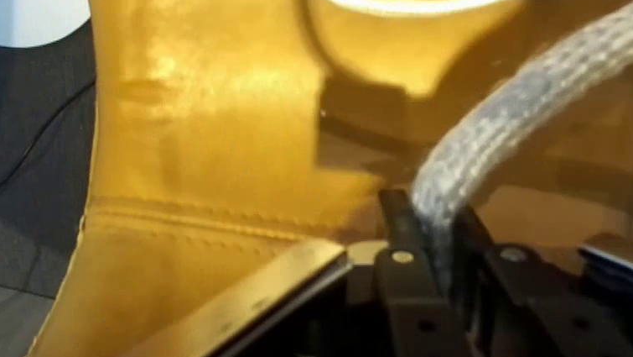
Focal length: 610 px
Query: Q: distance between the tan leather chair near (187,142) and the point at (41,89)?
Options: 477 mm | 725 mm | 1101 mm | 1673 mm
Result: 1101 mm
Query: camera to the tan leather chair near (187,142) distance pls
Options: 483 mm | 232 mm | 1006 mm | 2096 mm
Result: 232 mm
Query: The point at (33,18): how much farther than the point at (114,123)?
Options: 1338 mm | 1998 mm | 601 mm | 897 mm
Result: 897 mm
